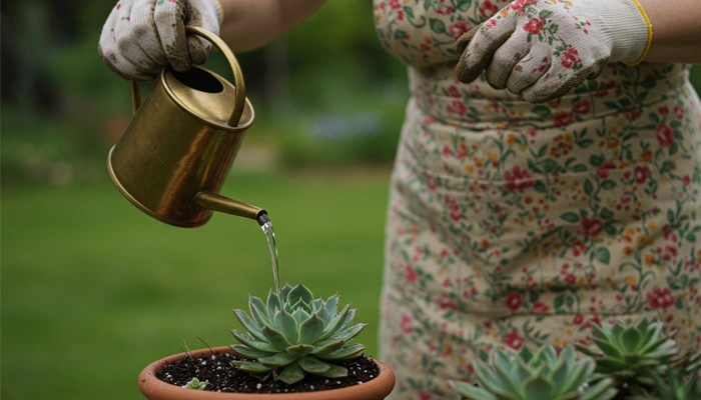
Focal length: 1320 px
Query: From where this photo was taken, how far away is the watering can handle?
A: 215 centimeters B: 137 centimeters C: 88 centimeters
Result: B
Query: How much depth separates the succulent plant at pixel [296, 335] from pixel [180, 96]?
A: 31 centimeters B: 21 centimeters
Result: B
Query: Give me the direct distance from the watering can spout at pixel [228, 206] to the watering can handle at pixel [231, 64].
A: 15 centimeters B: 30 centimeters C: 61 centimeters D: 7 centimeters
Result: A
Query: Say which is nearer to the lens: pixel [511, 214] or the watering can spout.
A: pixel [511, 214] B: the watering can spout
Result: B
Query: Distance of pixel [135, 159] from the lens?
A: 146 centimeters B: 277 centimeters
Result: A
